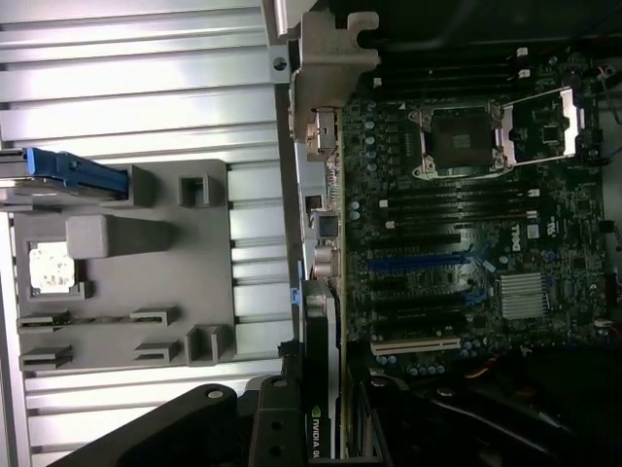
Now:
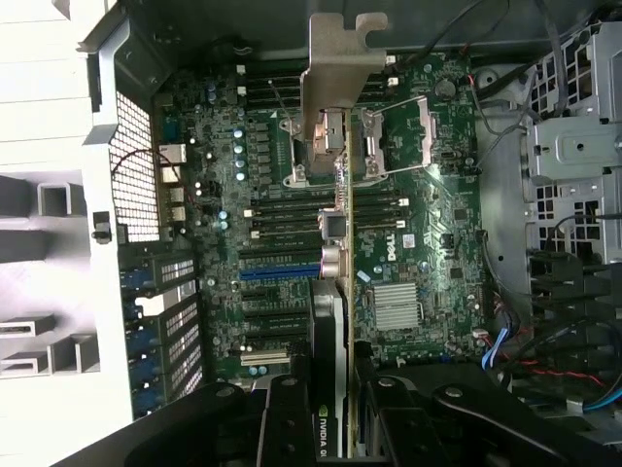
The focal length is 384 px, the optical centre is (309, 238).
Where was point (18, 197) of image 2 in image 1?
[144, 188]
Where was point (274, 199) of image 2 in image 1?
[402, 190]
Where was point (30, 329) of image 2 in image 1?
[162, 319]
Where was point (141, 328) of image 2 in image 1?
hidden
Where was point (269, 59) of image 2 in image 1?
[401, 51]
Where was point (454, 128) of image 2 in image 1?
hidden
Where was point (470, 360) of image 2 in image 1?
[597, 348]
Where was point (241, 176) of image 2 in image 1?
[373, 167]
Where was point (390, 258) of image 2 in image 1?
[514, 248]
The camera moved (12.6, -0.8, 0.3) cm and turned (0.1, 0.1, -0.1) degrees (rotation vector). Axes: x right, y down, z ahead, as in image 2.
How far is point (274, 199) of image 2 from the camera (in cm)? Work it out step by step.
Same point in image 1: (402, 190)
Lens distortion: small
Corrected for the turn = (402, 190) rotated by (-0.1, -0.1, 0.1) degrees = (401, 191)
Parallax in x = 401 - 274 = 127 px
Pixels from centre = 401 - 309 = 92 px
Depth = (focal length * move right - pixels from centre * move ahead) / parallax = (384 * 12.6 - 92 * 0.3) / 127 = (4838.4 - 27.6) / 127 = 4810.8 / 127 = 37.9 cm
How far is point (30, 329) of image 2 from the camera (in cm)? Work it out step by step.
Same point in image 1: (162, 319)
Lens distortion: small
Corrected for the turn = (162, 319) rotated by (-0.1, -0.1, 0.1) degrees = (161, 319)
Parallax in x = 161 - 30 = 131 px
Pixels from centre = 161 - 309 = -148 px
Depth = (focal length * move right - pixels from centre * move ahead) / parallax = (384 * 12.6 - (-148) * 0.3) / 131 = (4838.4 - (-44.4)) / 131 = 4882.8 / 131 = 37.3 cm
